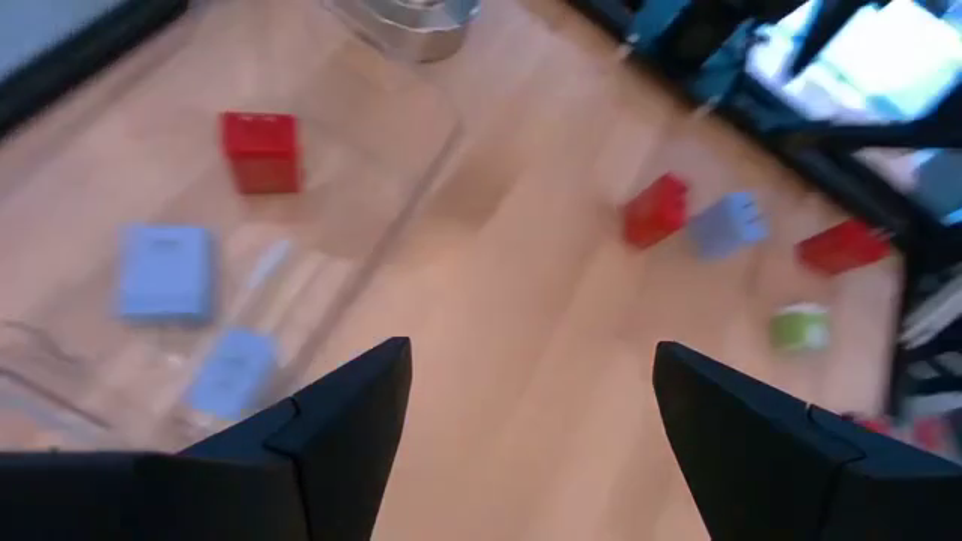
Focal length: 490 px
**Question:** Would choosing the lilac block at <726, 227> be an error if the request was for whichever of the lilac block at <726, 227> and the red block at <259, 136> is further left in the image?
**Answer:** yes

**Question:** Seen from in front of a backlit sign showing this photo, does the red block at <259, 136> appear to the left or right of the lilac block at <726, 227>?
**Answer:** left

